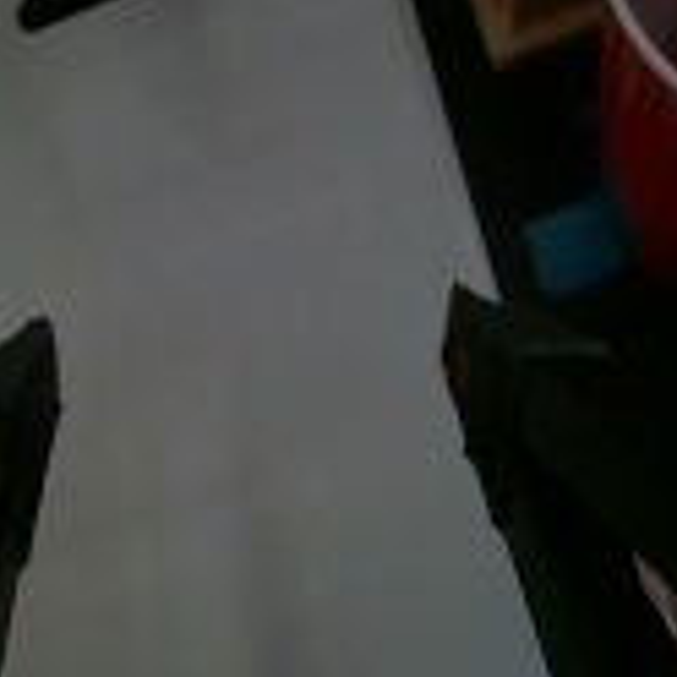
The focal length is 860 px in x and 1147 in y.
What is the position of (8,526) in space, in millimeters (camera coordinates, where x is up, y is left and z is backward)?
(-20, 46, -118)

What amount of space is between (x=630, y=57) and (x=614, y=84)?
0.020m

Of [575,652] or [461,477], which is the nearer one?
[575,652]

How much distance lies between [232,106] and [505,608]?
0.195m

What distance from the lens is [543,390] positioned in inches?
4.65

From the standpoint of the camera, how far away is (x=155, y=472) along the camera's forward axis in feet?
1.090

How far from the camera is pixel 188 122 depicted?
0.383m

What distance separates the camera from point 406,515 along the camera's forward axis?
1.047ft

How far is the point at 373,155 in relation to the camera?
367 millimetres

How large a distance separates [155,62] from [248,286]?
105 millimetres

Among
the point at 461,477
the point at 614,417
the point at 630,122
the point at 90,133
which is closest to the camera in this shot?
the point at 614,417

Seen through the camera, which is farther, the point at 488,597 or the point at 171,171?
the point at 171,171

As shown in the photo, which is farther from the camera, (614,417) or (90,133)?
(90,133)

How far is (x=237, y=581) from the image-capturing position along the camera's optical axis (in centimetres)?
31.7

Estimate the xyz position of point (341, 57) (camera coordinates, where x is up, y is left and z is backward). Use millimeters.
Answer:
(95, -1, -385)

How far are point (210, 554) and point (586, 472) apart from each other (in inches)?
9.04

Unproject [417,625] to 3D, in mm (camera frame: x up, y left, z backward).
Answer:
(-73, -26, -307)

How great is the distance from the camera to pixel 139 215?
0.370 meters

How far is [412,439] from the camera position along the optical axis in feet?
1.076

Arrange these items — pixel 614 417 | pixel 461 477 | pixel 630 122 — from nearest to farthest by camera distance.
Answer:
1. pixel 614 417
2. pixel 630 122
3. pixel 461 477

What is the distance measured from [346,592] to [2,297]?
0.177m

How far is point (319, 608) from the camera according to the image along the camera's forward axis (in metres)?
0.312

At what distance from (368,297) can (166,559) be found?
109 millimetres
